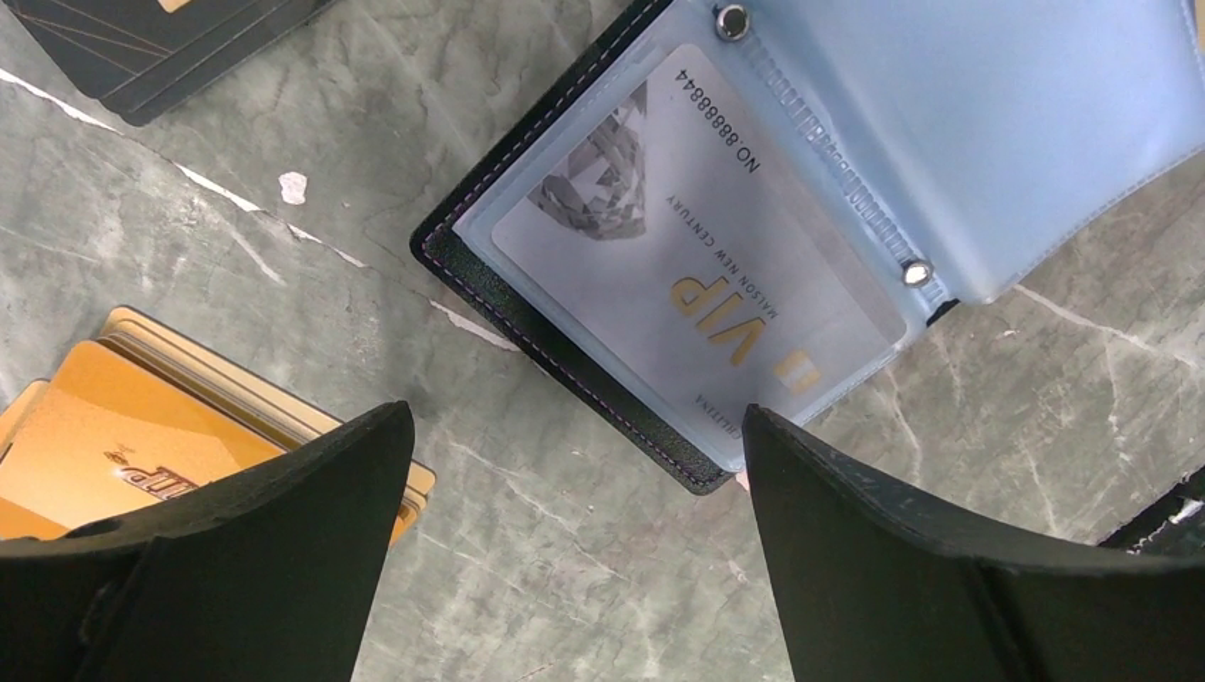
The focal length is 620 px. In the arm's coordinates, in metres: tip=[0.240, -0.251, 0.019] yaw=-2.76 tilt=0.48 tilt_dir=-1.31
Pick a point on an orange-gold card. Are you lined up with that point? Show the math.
Orange-gold card: pixel (122, 444)
Where the gripper would land: (575, 403)
Error right in the picture ≈ -0.110 m
Error up in the picture ≈ -0.006 m
Picture right, in the arm's axes = (cos(yaw), sin(yaw)) = (cos(-2.76), sin(-2.76)) = (-0.928, -0.372)
Picture up, in the arm's axes = (-sin(yaw), cos(yaw)) = (0.372, -0.928)
Move = error right × picture right + error up × picture up = -0.110 × (-0.928, -0.372) + (-0.006) × (0.372, -0.928) = (0.100, 0.046) m
New position = tip + move = (0.240, -0.251) + (0.100, 0.046) = (0.340, -0.205) m
Length of the move = √(0.100² + 0.046²) = 0.110 m
Lined up (within 0.02 m)? 0.110 ≥ 0.02, so no
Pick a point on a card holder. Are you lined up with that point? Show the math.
Card holder: pixel (755, 195)
Where the gripper would land: (575, 403)
Error right in the picture ≈ 0.037 m
Error up in the picture ≈ 0.054 m
Picture right, in the arm's axes = (cos(yaw), sin(yaw)) = (cos(-2.76), sin(-2.76)) = (-0.928, -0.372)
Picture up, in the arm's axes = (-sin(yaw), cos(yaw)) = (0.372, -0.928)
Move = error right × picture right + error up × picture up = 0.037 × (-0.928, -0.372) + 0.054 × (0.372, -0.928) = (-0.014, -0.064) m
New position = tip + move = (0.240, -0.251) + (-0.014, -0.064) = (0.226, -0.315) m
Length of the move = √((-0.014)² + (-0.064)²) = 0.066 m
Lined up (within 0.02 m)? 0.066 ≥ 0.02, so no
